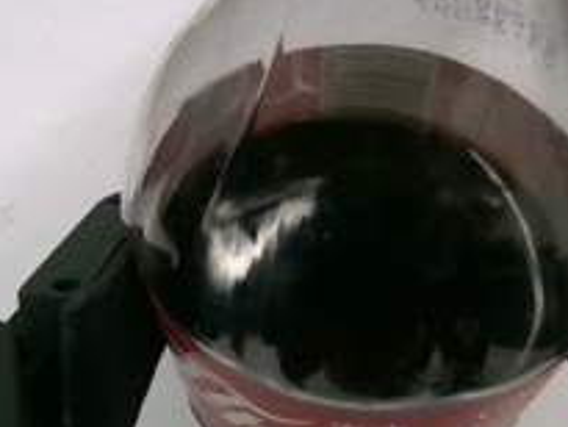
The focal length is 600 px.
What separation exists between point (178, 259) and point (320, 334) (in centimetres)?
2.0

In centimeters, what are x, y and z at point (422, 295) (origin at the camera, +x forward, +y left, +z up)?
(6.7, -1.6, -0.9)

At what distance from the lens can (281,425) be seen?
0.078m

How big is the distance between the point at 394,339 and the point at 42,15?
29.8 cm

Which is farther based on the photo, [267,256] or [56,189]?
[56,189]

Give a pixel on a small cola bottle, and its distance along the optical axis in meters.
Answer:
(378,303), 0.067 meters

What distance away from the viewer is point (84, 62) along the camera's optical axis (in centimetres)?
28.6

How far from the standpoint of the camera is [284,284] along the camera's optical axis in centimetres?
6.9

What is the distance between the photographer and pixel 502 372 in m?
0.071

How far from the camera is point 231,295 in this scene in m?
0.071

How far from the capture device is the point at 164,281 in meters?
0.079

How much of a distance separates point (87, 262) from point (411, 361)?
45 millimetres

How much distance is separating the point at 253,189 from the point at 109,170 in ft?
0.628

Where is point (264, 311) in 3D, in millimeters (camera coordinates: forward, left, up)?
(70, 2, -11)

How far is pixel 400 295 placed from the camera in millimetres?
67

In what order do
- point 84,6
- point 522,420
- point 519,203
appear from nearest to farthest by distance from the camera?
1. point 519,203
2. point 522,420
3. point 84,6

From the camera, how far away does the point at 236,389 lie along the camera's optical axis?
7.6 cm

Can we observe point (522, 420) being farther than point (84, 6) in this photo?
No
